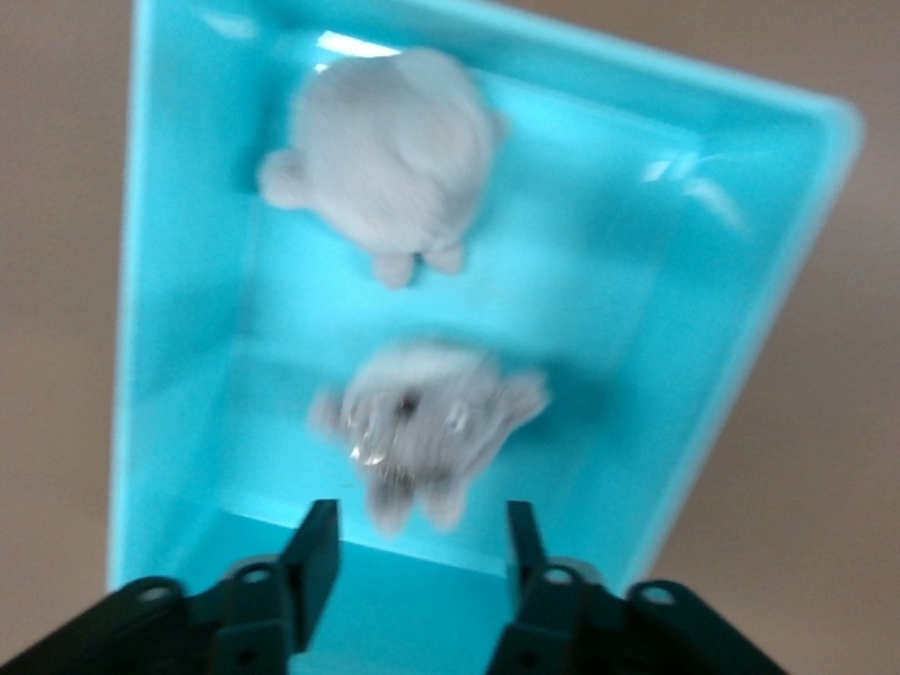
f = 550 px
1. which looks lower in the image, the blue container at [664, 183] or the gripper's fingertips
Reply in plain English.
In the image, the gripper's fingertips appear lower than the blue container at [664, 183].
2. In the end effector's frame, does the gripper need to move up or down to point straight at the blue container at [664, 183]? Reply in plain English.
In gripper coordinates, pointing straight at the blue container at [664, 183] requires the gripper to move up.
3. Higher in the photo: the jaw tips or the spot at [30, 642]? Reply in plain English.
The jaw tips are higher in the photo.
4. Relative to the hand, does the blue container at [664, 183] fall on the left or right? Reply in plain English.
With the gripper as reference, the blue container at [664, 183] sits to the right.
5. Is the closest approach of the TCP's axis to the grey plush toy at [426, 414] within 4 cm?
yes
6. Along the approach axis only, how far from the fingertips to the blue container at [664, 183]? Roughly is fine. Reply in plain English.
Only counting the approach direction, the blue container at [664, 183] is forward of the fingertip plane by 5 in.
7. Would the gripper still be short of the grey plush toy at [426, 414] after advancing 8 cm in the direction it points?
yes
